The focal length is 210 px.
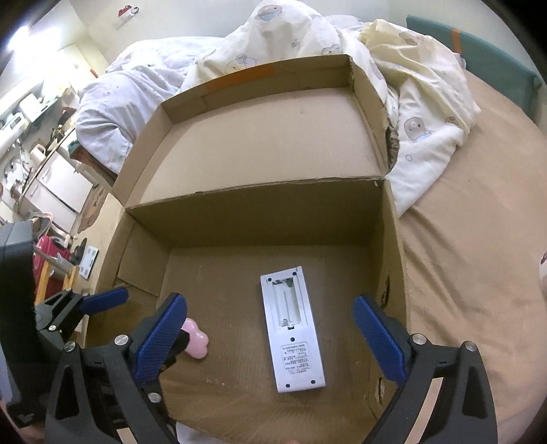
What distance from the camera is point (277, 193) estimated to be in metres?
0.167

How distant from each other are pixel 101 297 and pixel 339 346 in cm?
23.6

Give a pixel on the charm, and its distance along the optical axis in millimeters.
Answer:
(197, 338), 201 millimeters

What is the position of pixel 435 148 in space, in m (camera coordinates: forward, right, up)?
(0.204, 0.223, 0.121)

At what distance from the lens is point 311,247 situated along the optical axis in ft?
0.777

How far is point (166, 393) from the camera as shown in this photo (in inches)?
7.35

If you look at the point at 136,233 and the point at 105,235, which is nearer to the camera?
the point at 136,233

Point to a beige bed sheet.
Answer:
(479, 239)

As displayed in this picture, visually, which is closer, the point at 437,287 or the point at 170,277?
the point at 437,287

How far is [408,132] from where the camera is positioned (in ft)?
0.747

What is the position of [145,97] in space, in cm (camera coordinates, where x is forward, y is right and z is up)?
(42.2, -36.3, 39.9)

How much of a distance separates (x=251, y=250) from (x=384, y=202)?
6.54 inches

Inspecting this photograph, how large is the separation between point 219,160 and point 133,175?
0.455ft

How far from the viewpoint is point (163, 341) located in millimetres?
78

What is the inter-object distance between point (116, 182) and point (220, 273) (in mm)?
181

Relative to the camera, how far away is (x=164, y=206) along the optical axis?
0.656ft

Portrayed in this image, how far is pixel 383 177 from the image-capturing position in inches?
5.30

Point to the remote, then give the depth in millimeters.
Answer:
(294, 328), 181 millimeters

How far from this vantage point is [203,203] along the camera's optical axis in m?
0.189

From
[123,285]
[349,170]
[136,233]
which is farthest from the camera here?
[136,233]
